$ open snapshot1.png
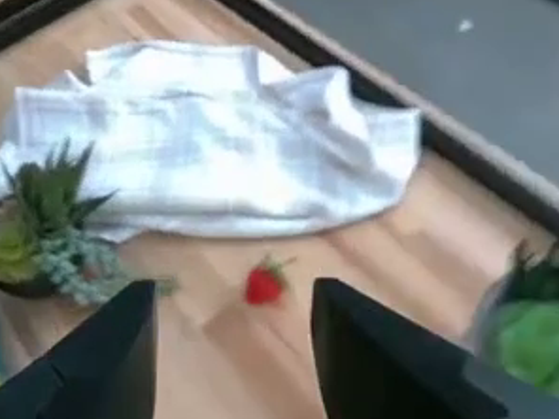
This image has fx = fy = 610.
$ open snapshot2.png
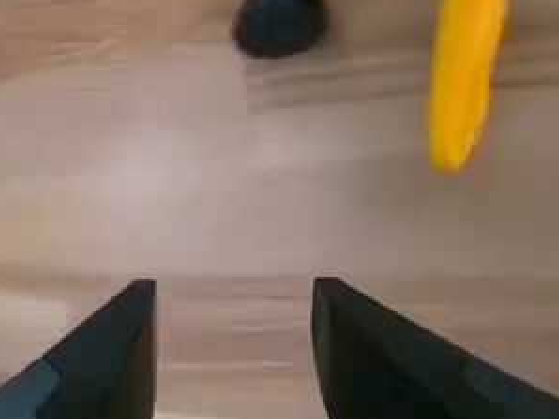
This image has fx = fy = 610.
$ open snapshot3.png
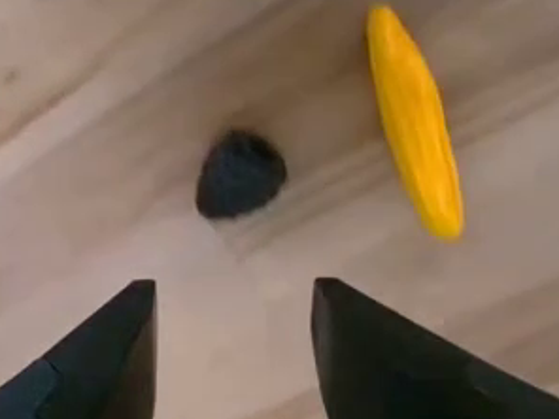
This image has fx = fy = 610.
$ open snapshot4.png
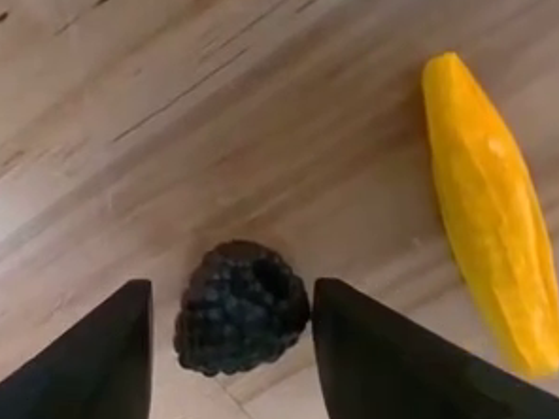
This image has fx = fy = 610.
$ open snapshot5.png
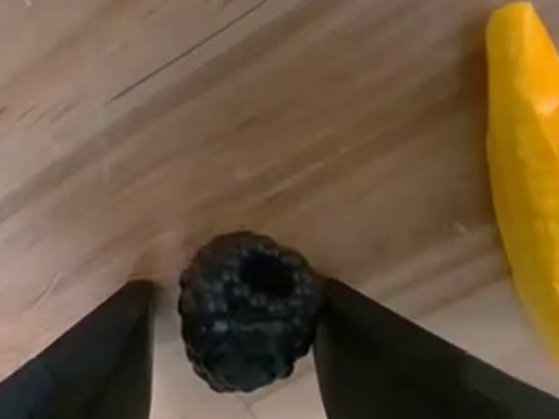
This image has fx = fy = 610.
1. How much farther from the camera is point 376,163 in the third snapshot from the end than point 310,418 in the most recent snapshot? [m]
0.058 m.
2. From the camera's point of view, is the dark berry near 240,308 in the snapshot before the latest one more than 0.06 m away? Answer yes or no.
Yes.
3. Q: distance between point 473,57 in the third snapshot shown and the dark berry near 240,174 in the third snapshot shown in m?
0.070 m.
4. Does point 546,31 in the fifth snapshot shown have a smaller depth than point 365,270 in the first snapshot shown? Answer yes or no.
Yes.
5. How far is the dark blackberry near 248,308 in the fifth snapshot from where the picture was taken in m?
0.097 m.
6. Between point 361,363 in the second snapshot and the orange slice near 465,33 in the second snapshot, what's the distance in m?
0.105 m.
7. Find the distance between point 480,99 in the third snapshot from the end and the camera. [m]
0.178 m.
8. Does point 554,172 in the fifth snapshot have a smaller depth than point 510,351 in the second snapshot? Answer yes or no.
Yes.
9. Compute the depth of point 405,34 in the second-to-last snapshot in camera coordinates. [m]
0.111 m.
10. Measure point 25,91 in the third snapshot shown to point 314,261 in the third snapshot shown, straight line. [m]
0.102 m.
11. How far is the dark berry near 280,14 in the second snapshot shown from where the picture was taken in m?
0.168 m.
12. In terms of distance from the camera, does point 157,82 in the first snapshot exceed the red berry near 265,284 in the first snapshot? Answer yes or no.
Yes.
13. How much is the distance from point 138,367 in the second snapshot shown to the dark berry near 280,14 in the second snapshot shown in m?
0.116 m.
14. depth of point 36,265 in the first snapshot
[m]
0.483 m.
